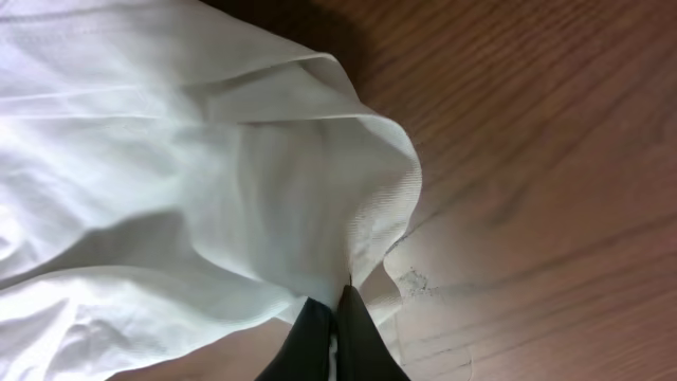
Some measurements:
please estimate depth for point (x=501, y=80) around 13.7 cm
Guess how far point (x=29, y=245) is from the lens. around 14.2 cm
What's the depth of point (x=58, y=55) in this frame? around 11.7 cm
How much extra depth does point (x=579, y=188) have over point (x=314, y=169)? around 3.1 cm
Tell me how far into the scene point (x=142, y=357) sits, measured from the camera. around 16.0 cm
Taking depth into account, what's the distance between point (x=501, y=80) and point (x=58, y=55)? around 16.3 cm
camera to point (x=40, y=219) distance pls around 13.9 cm
